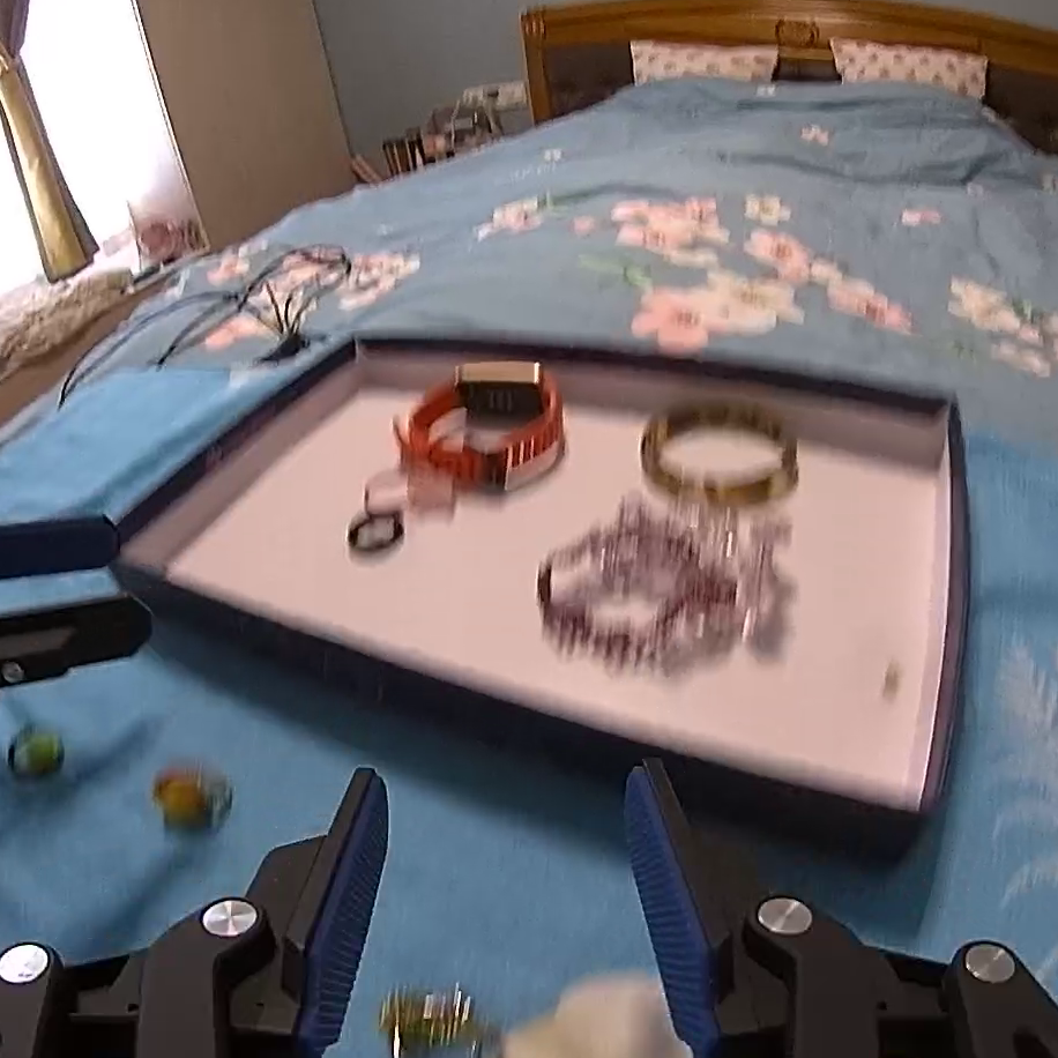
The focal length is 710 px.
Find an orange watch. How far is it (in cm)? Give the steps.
Position in the image: (501, 387)
Opposite edges: (395, 426), (563, 426)
Apparent span = 563 − 395 = 168 px
Actual span ≈ 7.1 cm
Distance = focal length × actual span / apparent span = 710 × 7.1 / 168 = 30.0 cm
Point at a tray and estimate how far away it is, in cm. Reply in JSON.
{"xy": [822, 742], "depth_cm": 17.4}
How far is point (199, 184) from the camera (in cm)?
201.3
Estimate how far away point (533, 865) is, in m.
0.166
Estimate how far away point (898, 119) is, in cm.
118.0
